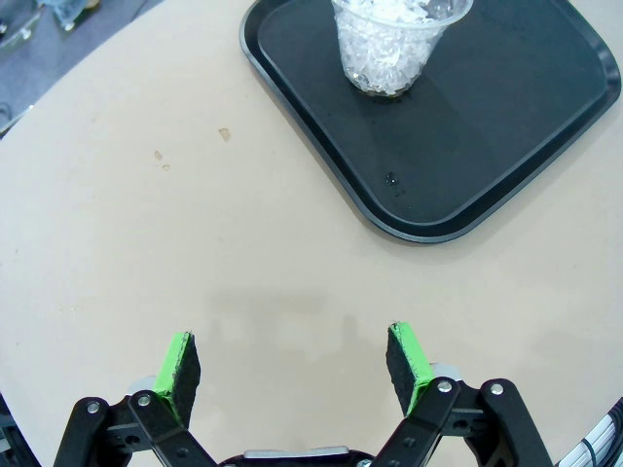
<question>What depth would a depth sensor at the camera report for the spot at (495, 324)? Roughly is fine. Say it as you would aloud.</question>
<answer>twenty-three centimetres</answer>
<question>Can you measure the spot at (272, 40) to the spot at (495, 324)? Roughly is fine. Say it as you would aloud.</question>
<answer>twenty-nine centimetres</answer>
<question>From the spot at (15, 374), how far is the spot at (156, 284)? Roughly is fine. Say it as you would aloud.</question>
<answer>twenty-two centimetres</answer>
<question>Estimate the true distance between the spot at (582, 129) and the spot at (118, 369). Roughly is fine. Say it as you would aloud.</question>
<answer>forty-five centimetres</answer>
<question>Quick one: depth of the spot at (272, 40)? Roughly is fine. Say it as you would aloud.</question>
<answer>twenty-seven centimetres</answer>
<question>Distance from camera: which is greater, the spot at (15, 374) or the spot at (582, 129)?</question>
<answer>the spot at (15, 374)</answer>
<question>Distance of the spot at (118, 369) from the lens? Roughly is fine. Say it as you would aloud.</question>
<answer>twenty-five centimetres</answer>
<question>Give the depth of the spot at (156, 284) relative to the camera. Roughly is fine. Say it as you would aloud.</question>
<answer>twenty-six centimetres</answer>
